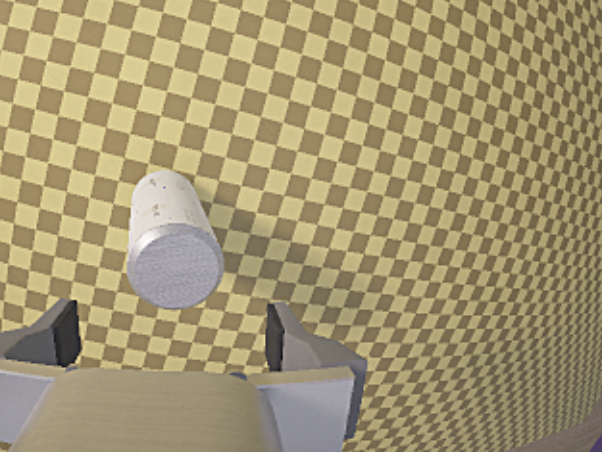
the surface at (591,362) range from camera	757 mm
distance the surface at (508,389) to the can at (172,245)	648 mm
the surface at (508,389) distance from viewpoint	637 mm
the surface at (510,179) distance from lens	475 mm
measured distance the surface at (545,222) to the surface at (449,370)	226 mm
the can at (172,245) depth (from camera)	217 mm
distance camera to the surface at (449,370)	549 mm
